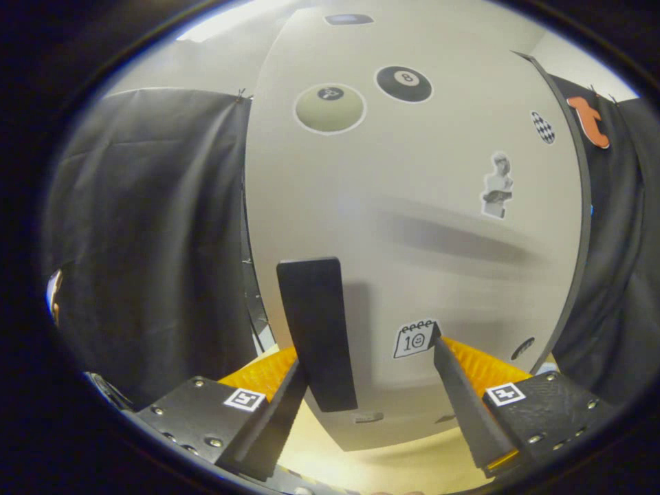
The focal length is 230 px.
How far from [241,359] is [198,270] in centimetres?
44.7

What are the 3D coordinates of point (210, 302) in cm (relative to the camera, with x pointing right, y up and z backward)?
(-42.5, -20.8, -68.5)

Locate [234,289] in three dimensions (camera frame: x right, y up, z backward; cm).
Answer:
(-36.5, -17.2, -77.8)

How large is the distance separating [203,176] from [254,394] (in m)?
0.794

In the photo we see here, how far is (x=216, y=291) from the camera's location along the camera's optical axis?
0.711 meters

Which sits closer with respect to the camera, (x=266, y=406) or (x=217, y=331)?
(x=266, y=406)

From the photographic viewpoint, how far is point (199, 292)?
2.138ft

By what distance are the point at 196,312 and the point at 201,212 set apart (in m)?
0.372

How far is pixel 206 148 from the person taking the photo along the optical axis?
641mm

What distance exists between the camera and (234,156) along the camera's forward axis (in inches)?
28.77

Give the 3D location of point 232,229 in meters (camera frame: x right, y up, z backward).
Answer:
(-0.358, 0.074, -0.769)

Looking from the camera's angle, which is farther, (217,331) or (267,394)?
(217,331)

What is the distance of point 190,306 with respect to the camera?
61.1 centimetres

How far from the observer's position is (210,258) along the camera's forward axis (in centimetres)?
69.7

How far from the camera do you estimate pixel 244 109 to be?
72.0 cm

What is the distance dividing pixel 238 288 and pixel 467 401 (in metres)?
0.844

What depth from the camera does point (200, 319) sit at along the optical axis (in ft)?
2.117

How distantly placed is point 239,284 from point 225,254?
0.140 m

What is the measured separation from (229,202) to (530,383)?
870 millimetres

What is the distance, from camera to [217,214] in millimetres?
721
